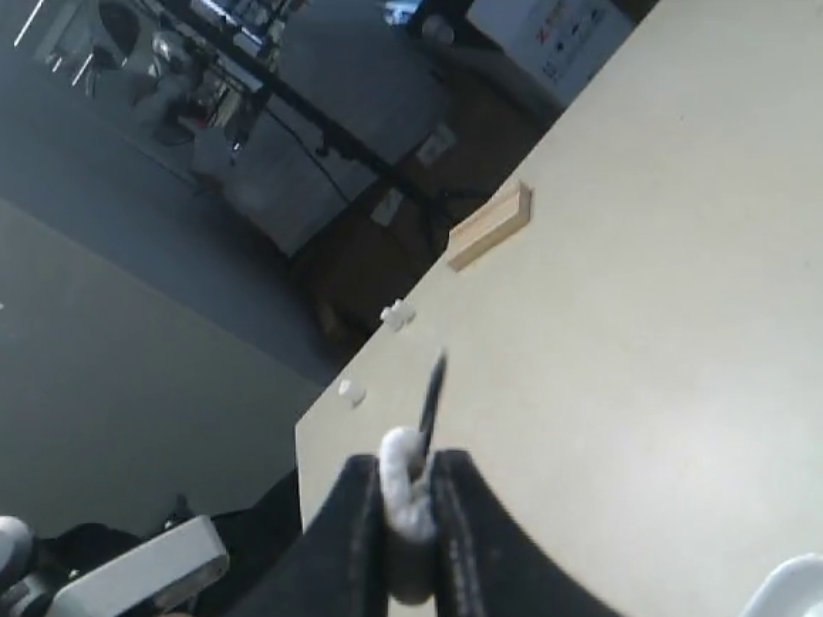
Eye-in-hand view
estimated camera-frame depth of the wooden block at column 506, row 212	72.7 cm.
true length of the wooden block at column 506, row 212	11.3 cm.
